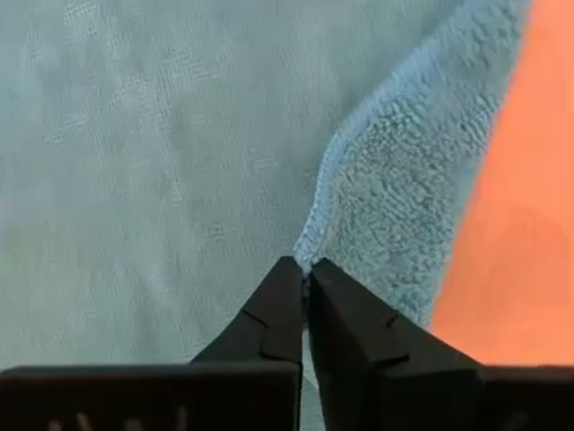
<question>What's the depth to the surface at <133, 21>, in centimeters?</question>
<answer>14.8</answer>
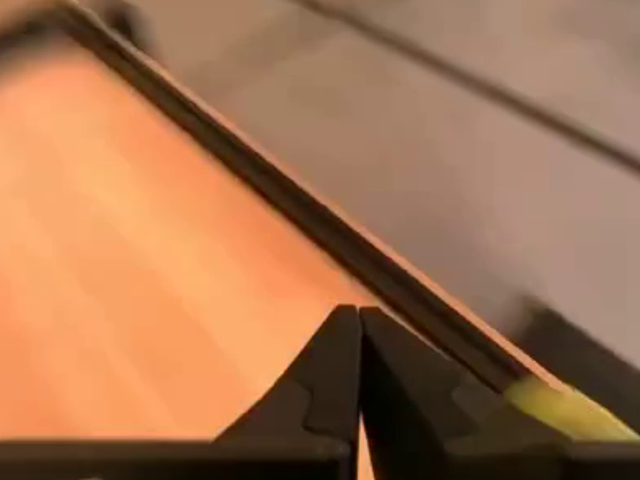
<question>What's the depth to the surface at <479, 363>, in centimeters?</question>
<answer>31.3</answer>
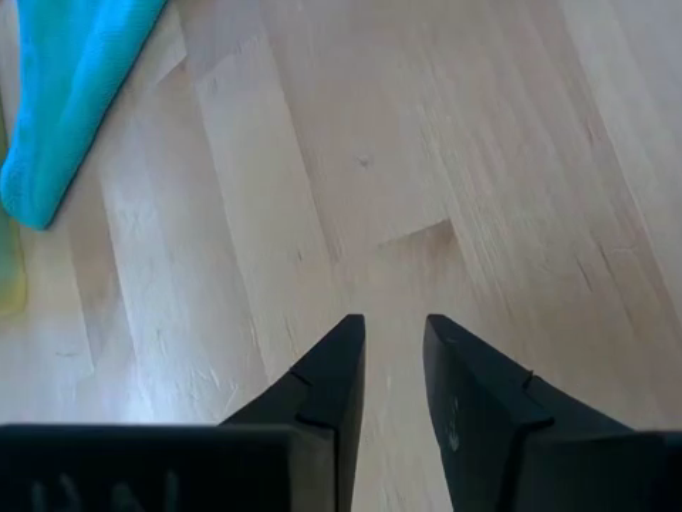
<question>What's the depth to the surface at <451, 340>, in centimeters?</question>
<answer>8.7</answer>
